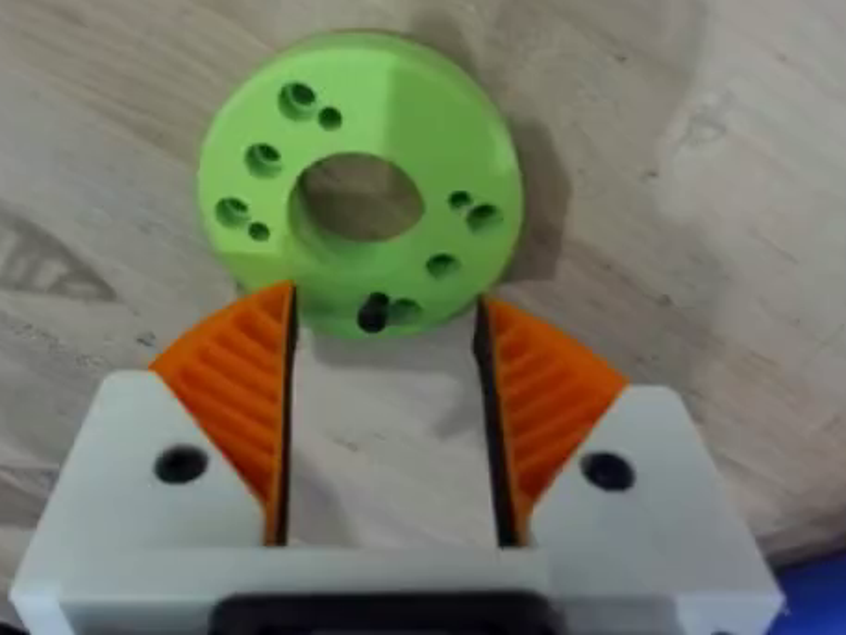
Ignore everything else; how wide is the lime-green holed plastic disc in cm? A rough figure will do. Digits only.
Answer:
9
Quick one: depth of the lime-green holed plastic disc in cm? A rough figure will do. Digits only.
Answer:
18
